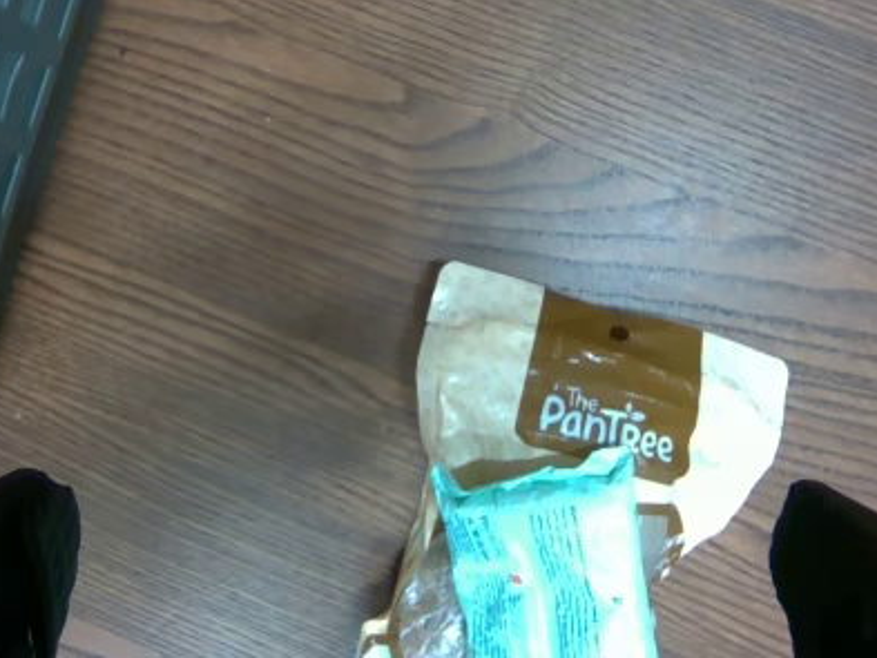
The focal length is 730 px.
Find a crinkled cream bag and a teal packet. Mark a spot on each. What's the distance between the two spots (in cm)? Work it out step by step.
Crinkled cream bag: pixel (559, 378), depth ≈ 28.3 cm
Teal packet: pixel (543, 538), depth ≈ 26.5 cm
Difference across the image ≈ 5.7 cm
Depth difference = 28.3 - 26.5 = 1.8 cm
Straight-line distance = √(difference across the image² + depth difference²) = √(5.7² + 1.8²) = 6.0 cm
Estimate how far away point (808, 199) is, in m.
0.313
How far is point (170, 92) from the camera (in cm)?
32.4
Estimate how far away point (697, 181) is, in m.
0.315
